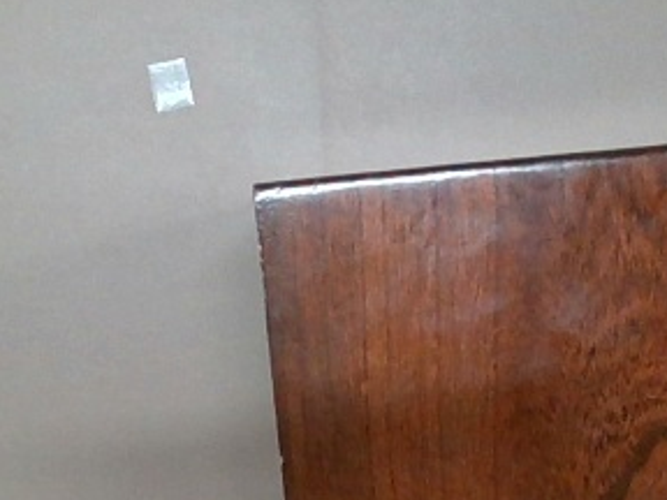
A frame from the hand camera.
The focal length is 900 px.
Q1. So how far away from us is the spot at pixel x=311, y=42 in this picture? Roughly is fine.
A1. 57 centimetres

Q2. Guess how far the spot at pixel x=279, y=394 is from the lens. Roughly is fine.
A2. 36 centimetres

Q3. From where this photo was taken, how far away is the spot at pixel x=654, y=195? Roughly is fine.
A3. 36 centimetres

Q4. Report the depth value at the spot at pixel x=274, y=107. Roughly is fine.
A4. 57 centimetres

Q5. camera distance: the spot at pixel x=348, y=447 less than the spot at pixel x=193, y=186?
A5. yes

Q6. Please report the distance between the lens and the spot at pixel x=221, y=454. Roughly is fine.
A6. 58 centimetres

